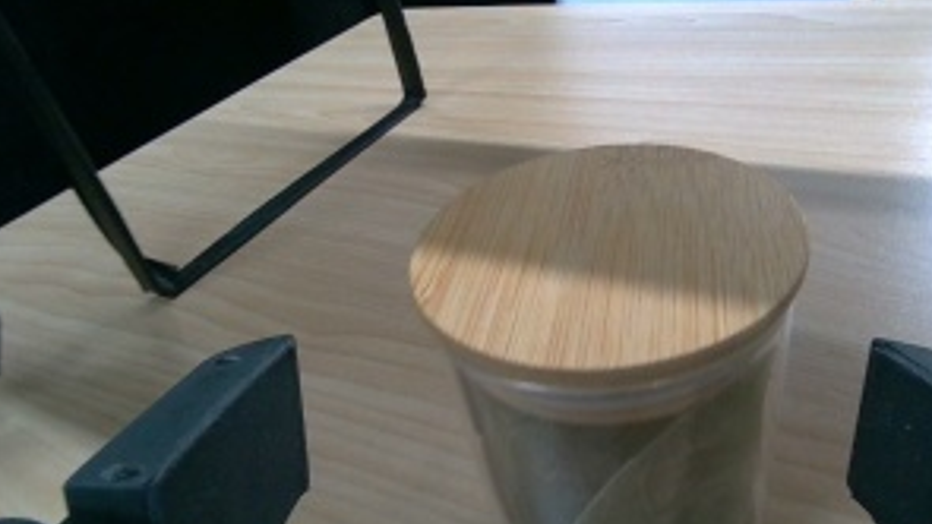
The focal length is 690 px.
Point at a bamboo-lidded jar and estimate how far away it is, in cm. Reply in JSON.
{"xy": [608, 266], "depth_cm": 11.2}
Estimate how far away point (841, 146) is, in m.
0.29
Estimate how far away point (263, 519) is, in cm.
8.5
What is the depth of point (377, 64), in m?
0.49
